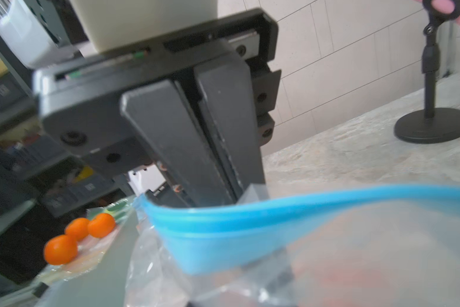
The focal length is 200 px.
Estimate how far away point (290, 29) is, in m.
0.563
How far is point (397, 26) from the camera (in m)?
0.561
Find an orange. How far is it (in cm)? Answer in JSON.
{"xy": [60, 249], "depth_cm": 59.7}
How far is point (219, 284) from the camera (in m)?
0.063
